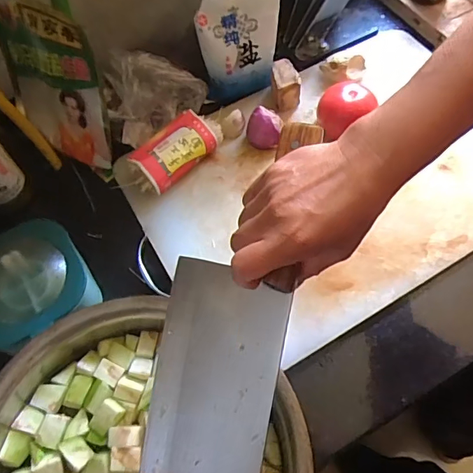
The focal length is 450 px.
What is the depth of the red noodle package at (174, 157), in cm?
58.3
